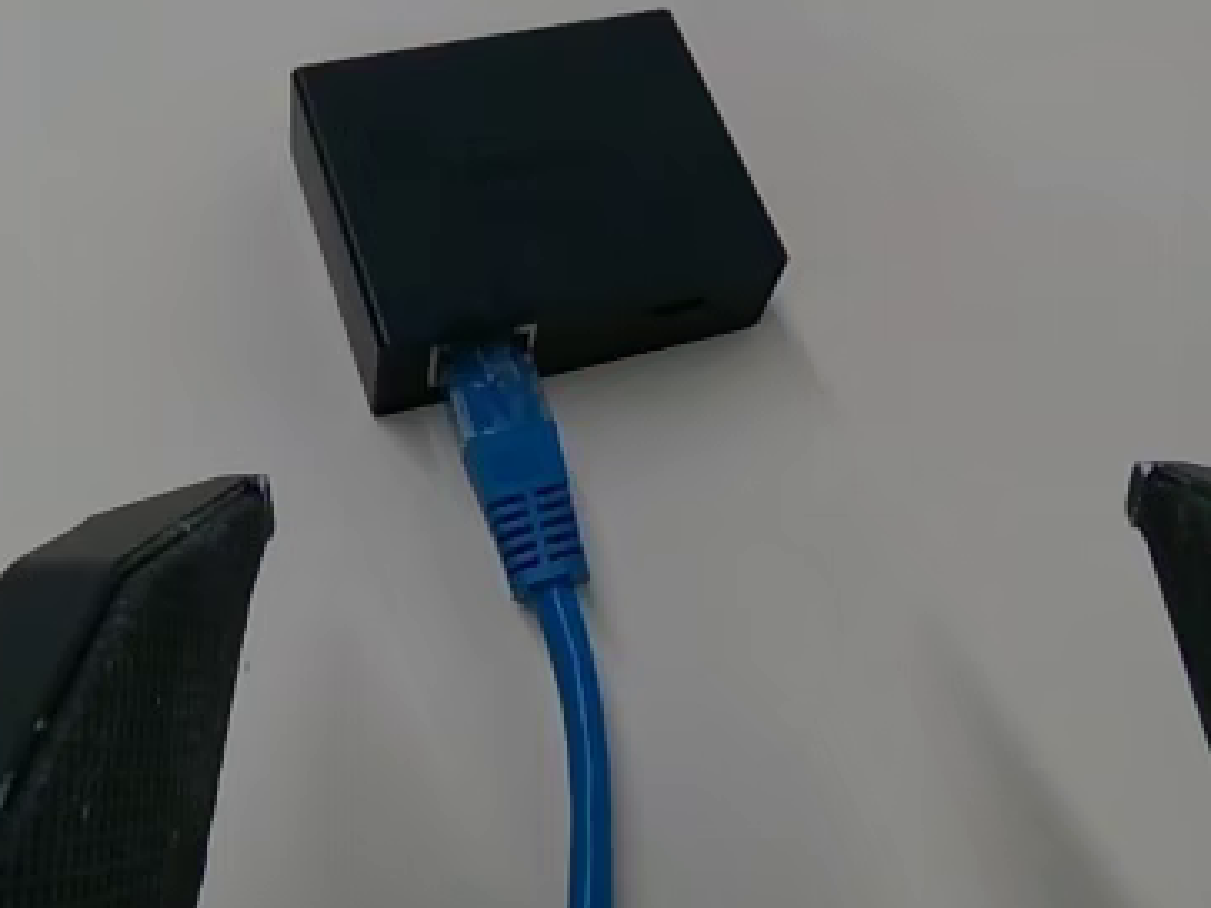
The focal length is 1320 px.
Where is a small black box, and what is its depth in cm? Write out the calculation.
Position in the image: (535, 185)
Endpoints: (322, 245), (735, 148)
Apparent size = √((735 - 322)² + (245 - 148)²) = 424 px
True size ≈ 5.6 cm
Depth = focal length × true size / apparent size = 1320 × 5.6 / 424 = 17.4 cm
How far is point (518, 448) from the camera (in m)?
0.16
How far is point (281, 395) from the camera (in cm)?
16.7
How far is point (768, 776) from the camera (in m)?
0.15
